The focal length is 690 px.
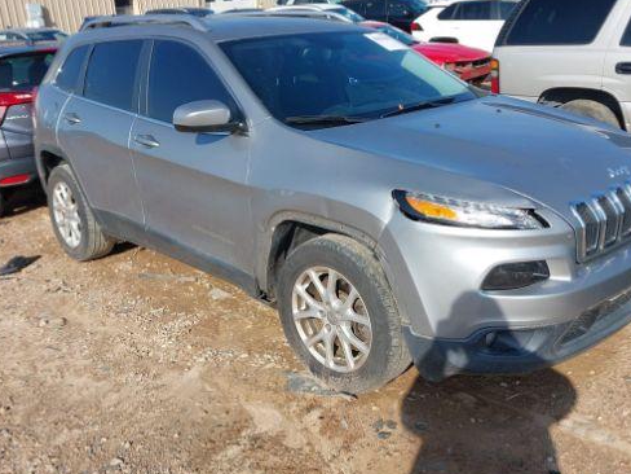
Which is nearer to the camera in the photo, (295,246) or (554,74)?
(295,246)

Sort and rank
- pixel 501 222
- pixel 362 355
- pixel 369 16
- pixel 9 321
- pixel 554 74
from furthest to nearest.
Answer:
pixel 369 16
pixel 554 74
pixel 9 321
pixel 362 355
pixel 501 222

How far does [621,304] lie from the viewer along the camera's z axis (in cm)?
316

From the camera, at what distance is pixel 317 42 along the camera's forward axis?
4.17 meters

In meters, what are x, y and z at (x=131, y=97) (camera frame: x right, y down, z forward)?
(-1.18, -0.89, 4.43)

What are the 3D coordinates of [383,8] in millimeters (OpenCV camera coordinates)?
(2244, -7539, 22464)

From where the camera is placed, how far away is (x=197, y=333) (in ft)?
13.9

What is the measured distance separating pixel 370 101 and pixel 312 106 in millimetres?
380

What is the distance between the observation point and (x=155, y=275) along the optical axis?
5195 mm

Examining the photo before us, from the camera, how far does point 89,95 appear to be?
16.0 feet

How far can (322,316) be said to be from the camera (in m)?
3.37

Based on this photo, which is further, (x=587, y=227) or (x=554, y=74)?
(x=554, y=74)

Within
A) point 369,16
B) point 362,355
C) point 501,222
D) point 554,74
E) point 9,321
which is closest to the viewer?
point 501,222

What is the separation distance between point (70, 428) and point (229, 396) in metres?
0.77

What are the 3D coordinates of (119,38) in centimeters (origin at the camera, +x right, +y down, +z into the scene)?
(-133, -135, 467)

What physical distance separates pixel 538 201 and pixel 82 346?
2.85 meters

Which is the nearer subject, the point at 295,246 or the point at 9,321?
the point at 295,246

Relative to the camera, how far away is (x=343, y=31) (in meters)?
4.40

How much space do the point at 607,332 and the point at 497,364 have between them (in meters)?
0.58

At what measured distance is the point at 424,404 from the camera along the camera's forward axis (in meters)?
3.35

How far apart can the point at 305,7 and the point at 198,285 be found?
50.6 feet

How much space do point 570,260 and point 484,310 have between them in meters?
0.41

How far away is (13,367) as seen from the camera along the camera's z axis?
13.2ft
